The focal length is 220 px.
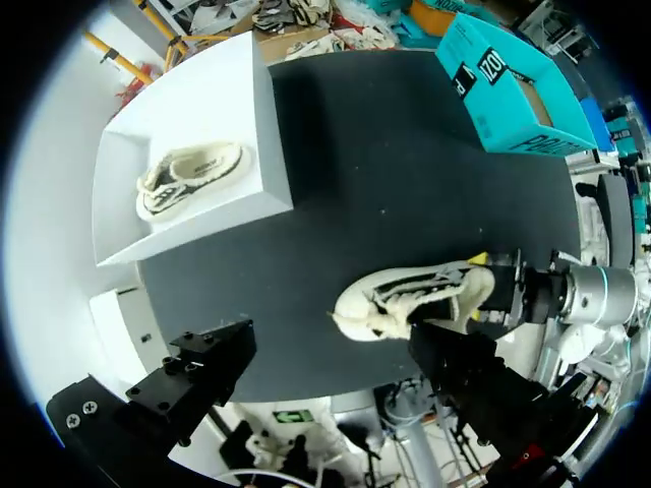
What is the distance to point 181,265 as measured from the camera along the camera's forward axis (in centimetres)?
33.7

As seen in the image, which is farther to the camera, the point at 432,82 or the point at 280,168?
the point at 432,82

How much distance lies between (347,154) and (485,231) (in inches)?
11.31

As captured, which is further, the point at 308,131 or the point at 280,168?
the point at 308,131

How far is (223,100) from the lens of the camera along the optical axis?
0.315 metres

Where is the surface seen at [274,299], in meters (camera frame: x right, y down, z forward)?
(-0.101, 0.079, 0.339)

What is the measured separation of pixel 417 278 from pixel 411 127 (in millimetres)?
261

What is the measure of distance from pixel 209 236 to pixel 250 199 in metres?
0.188

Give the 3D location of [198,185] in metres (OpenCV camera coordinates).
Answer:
(-0.229, -0.111, 0.295)

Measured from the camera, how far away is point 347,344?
1.128 ft

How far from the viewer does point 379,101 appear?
31.6cm

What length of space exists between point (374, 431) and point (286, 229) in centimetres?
115.0

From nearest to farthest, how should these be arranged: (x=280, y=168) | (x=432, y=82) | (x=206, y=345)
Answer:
(x=206, y=345) → (x=280, y=168) → (x=432, y=82)

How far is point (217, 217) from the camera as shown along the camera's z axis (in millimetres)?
232

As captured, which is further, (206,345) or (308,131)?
(308,131)

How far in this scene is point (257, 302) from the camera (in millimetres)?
340

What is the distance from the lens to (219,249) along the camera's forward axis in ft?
1.097

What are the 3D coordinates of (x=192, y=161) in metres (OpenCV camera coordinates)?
(-0.246, -0.156, 0.286)

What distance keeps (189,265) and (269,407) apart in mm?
1363

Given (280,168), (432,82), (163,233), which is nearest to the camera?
(163,233)

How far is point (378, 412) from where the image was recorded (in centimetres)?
86.0

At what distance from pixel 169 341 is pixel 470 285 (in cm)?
62.8

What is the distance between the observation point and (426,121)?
31.8 centimetres
